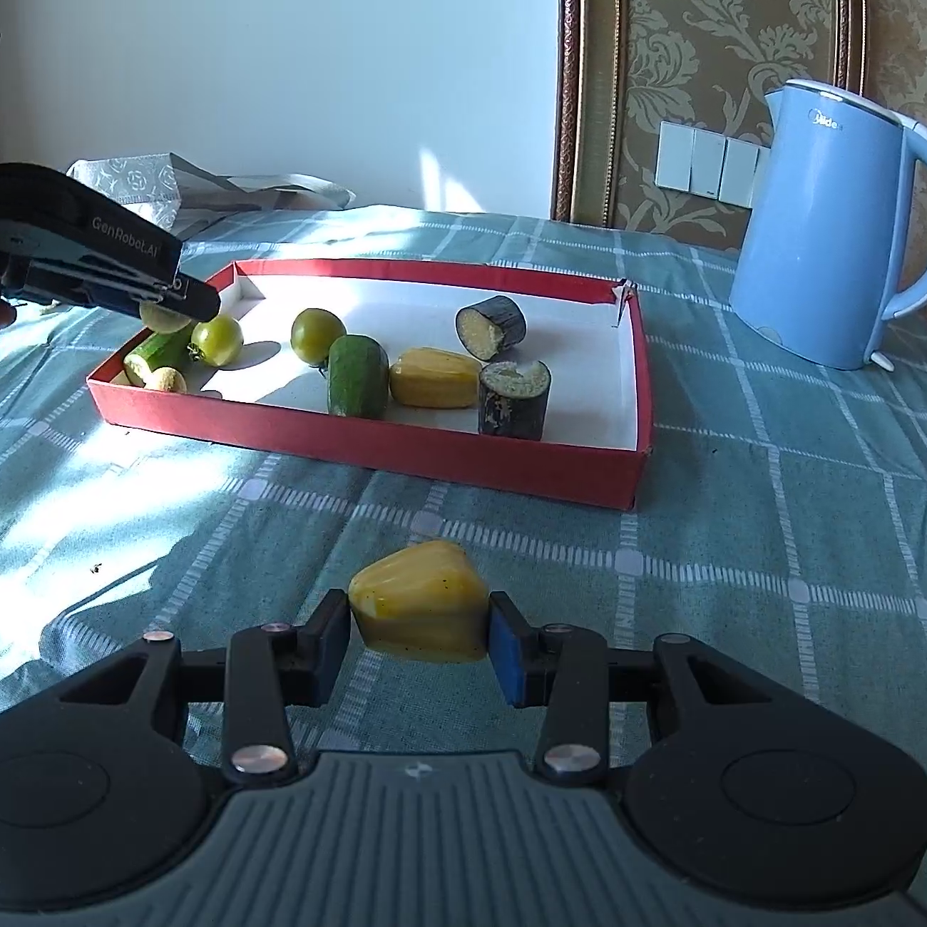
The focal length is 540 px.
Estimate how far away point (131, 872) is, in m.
0.035
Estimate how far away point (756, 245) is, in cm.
35.8
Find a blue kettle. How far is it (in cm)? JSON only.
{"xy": [823, 249], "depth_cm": 30.0}
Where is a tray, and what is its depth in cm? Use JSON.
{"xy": [585, 326], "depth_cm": 35.2}
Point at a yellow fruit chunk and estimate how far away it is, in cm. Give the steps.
Location: (419, 603)
Edge pixels: (418, 545), (418, 659)
Size in the image = 659 - 545 = 114 px
Real size ≈ 2.9 cm
Distance from the camera = focal length * real size / size in the image = 540 * 2.9 / 114 = 13.7 cm
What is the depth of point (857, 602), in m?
0.184
